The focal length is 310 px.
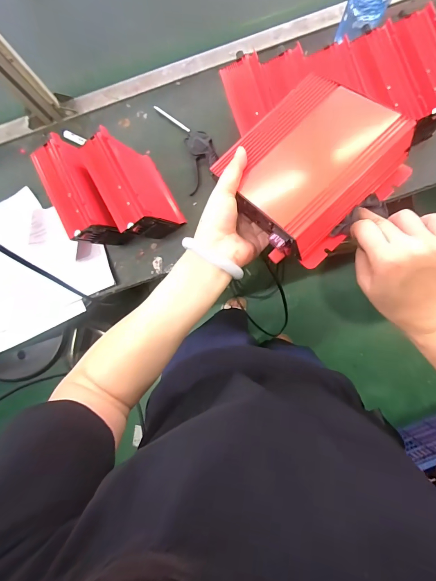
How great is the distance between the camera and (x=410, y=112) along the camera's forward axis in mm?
469

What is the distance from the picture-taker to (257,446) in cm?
22.3

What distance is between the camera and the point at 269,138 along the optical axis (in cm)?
35.4

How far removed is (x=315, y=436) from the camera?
24.2cm

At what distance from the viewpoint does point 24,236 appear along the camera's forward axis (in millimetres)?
618

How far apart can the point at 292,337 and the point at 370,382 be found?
0.36 metres

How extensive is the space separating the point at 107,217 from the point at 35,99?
0.964ft

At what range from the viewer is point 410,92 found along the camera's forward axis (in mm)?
462

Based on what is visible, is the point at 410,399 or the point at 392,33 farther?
the point at 410,399

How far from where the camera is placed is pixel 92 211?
523mm

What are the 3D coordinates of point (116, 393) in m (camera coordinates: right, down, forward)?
(-0.105, 0.106, 0.333)

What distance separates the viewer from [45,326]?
727mm

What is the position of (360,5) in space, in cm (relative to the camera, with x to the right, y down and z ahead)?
(25.1, -50.2, 50.9)

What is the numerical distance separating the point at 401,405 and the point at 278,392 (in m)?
1.18

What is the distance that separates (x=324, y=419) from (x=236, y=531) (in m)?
0.12

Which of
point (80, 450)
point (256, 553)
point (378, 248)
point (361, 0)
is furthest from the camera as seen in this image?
point (361, 0)

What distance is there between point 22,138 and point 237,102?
493 mm

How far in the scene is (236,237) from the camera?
1.080 ft

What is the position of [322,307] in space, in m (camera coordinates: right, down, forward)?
(0.439, 0.066, 1.289)

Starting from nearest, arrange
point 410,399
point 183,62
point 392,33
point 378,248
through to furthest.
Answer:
point 378,248 → point 392,33 → point 183,62 → point 410,399

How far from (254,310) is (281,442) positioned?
3.616 feet

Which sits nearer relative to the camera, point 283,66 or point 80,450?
point 80,450
